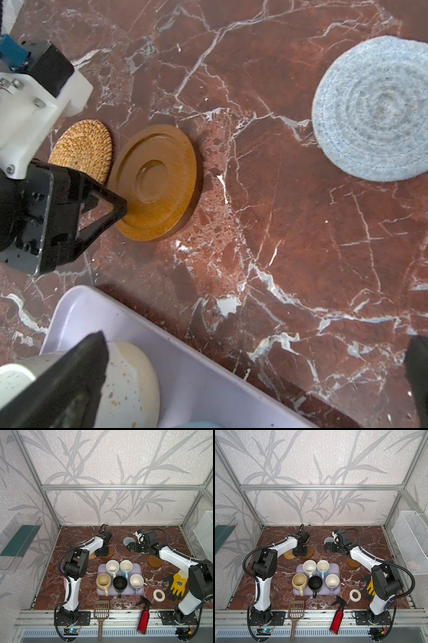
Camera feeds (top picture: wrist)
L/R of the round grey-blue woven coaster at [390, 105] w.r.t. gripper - right
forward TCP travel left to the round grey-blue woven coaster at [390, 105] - 157 millimeters
